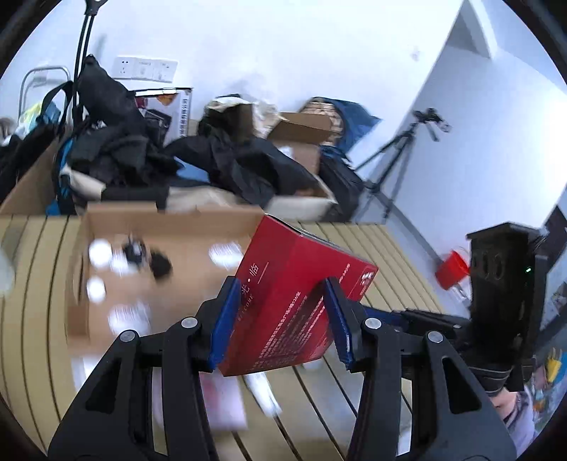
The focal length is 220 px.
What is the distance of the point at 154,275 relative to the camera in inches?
11.08

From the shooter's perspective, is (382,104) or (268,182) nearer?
(268,182)

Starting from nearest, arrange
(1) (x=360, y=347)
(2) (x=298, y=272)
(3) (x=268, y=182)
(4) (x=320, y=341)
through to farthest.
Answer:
(1) (x=360, y=347) < (2) (x=298, y=272) < (4) (x=320, y=341) < (3) (x=268, y=182)

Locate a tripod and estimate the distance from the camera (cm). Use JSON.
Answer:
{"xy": [392, 164], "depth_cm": 107.5}

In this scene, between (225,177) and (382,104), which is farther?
(382,104)

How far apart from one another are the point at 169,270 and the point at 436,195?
245.1 centimetres

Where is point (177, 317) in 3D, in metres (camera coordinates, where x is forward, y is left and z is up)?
(0.256, 0.143, -0.125)

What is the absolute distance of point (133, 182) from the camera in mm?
396

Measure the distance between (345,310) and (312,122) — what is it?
0.741m

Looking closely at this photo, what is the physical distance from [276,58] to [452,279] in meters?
2.144

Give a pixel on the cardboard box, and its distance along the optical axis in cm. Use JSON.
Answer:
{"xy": [170, 227], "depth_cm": 32.9}

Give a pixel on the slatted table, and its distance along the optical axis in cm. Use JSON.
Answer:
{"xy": [372, 248], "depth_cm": 60.2}

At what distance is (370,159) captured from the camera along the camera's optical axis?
1.112 metres

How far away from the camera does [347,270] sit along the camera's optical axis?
0.136m

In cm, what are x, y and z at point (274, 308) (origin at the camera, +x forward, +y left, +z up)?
(10.8, 0.4, -4.3)

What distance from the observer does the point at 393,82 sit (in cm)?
95.3

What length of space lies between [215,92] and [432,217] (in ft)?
7.544

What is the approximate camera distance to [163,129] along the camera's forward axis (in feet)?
2.082

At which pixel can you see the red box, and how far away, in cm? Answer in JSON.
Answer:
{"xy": [293, 301], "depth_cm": 11.4}

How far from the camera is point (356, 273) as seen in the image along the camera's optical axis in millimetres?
146

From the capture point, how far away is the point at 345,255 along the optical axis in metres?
0.129

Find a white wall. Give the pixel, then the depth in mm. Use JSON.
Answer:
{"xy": [319, 53], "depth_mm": 716}
